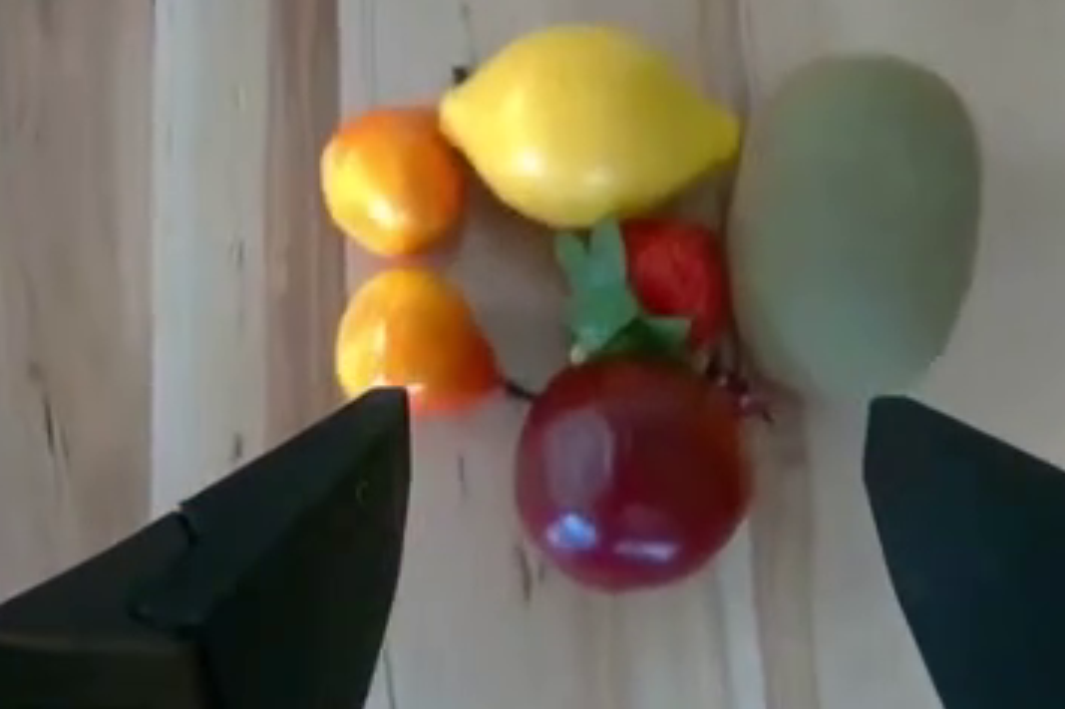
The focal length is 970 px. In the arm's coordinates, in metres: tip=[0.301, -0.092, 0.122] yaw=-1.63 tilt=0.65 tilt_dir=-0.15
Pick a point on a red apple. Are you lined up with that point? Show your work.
Red apple: pixel (629, 474)
Going straight down, the gripper lands at: (587, 503)
Offset right in the picture: about 0.008 m
Offset up in the picture: about 0.004 m
Picture right, in the arm's axes = (cos(yaw), sin(yaw)) = (cos(-1.63), sin(-1.63)) = (-0.059, -0.998)
Picture up, in the arm's axes = (-sin(yaw), cos(yaw)) = (0.998, -0.059)
Move = offset right * picture right + offset up * picture up = 0.008 * (-0.059, -0.998) + 0.004 * (0.998, -0.059) = (0.004, -0.008) m
New position = tip + move = (0.301, -0.092) + (0.004, -0.008) = (0.305, -0.100) m
Distance to move = sqrt(0.004^2 + (-0.008)^2) = 0.009 m
Lined up (within 0.02 m)? 0.009 < 0.02, so yes
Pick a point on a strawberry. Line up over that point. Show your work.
Strawberry: pixel (677, 279)
Going straight down, the gripper lands at: (587, 503)
Offset right in the picture: about 0.019 m
Offset up in the picture: about 0.044 m
Picture right, in the arm's axes = (cos(yaw), sin(yaw)) = (cos(-1.63), sin(-1.63)) = (-0.059, -0.998)
Picture up, in the arm's axes = (-sin(yaw), cos(yaw)) = (0.998, -0.059)
Move = offset right * picture right + offset up * picture up = 0.019 * (-0.059, -0.998) + 0.044 * (0.998, -0.059) = (0.043, -0.022) m
New position = tip + move = (0.301, -0.092) + (0.043, -0.022) = (0.344, -0.114) m
Distance to move = sqrt(0.043^2 + (-0.022)^2) = 0.048 m
Already lined up (within 0.02 m)? 0.048 >= 0.02, so no
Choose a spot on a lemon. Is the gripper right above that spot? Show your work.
Lemon: pixel (590, 121)
Going straight down, the gripper lands at: (587, 503)
Offset right in the picture: about 0.002 m
Offset up in the picture: about 0.074 m
Picture right, in the arm's axes = (cos(yaw), sin(yaw)) = (cos(-1.63), sin(-1.63)) = (-0.059, -0.998)
Picture up, in the arm's axes = (-sin(yaw), cos(yaw)) = (0.998, -0.059)
Move = offset right * picture right + offset up * picture up = 0.002 * (-0.059, -0.998) + 0.074 * (0.998, -0.059) = (0.074, -0.006) m
New position = tip + move = (0.301, -0.092) + (0.074, -0.006) = (0.375, -0.098) m
Distance to move = sqrt(0.074^2 + (-0.006)^2) = 0.074 m
Lined up (within 0.02 m)? 0.074 >= 0.02, so no
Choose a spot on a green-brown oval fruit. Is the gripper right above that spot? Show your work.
Green-brown oval fruit: pixel (854, 228)
Going straight down, the gripper lands at: (587, 503)
Offset right in the picture: about 0.050 m
Offset up in the picture: about 0.050 m
Picture right, in the arm's axes = (cos(yaw), sin(yaw)) = (cos(-1.63), sin(-1.63)) = (-0.059, -0.998)
Picture up, in the arm's axes = (-sin(yaw), cos(yaw)) = (0.998, -0.059)
Move = offset right * picture right + offset up * picture up = 0.050 * (-0.059, -0.998) + 0.050 * (0.998, -0.059) = (0.047, -0.053) m
New position = tip + move = (0.301, -0.092) + (0.047, -0.053) = (0.348, -0.145) m
Distance to move = sqrt(0.047^2 + (-0.053)^2) = 0.071 m
Lined up (within 0.02 m)? 0.071 >= 0.02, so no
